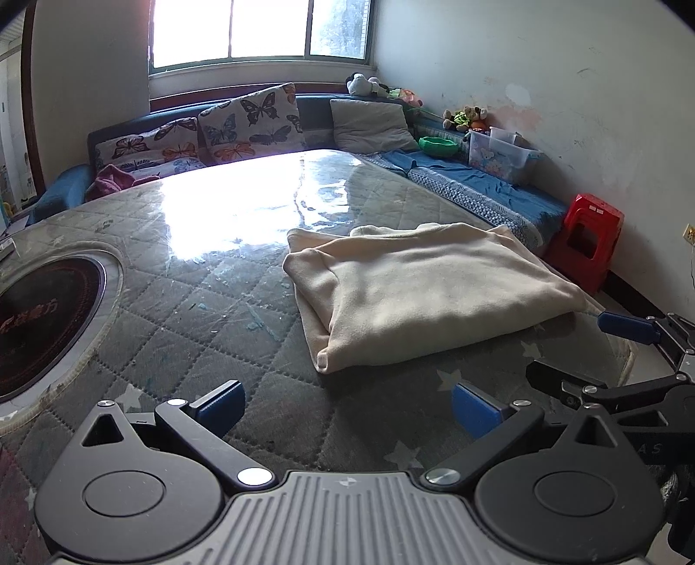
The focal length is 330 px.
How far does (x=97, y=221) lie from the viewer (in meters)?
0.38

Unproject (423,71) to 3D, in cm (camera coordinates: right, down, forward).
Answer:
(61.8, -195.9, 212.1)

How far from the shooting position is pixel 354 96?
79.30 inches

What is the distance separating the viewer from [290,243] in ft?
1.00

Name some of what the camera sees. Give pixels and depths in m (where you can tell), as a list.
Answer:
- red plastic stool (586, 243): 1.392 m
- round dark hotplate (41, 317)
- cream fleece garment (428, 283): 0.268 m

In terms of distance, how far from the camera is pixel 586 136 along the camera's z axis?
1.32m

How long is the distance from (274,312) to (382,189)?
0.32 meters

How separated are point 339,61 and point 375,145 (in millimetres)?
1367

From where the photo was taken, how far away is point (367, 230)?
332mm

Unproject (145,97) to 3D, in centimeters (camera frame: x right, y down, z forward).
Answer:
(-120.5, -123.7, 131.4)

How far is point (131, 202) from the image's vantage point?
0.43 meters

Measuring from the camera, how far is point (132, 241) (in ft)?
1.09

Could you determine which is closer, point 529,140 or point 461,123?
point 529,140

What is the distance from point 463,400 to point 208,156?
1.86 m

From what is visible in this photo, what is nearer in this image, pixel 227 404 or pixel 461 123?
pixel 227 404

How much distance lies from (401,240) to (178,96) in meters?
2.22

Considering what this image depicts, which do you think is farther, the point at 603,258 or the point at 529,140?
the point at 529,140

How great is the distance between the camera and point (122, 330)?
0.23 metres
